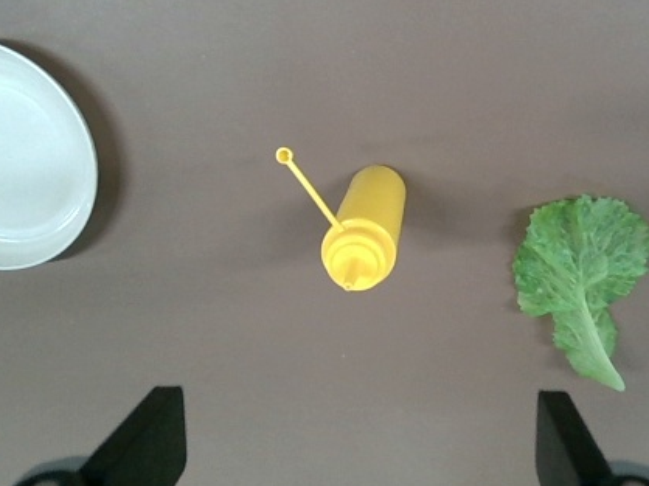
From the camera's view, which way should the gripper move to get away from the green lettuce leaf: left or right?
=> left
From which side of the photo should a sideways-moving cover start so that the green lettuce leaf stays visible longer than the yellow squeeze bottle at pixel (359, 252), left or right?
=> left
